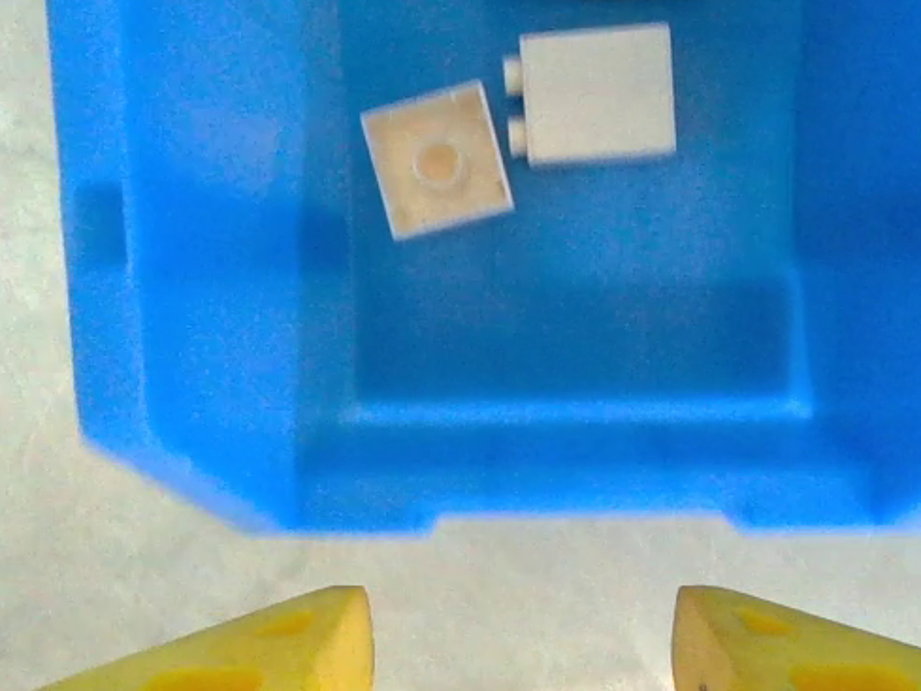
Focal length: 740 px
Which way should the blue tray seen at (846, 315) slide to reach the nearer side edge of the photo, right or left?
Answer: Right.
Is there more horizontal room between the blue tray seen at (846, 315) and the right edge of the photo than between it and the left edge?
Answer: No.
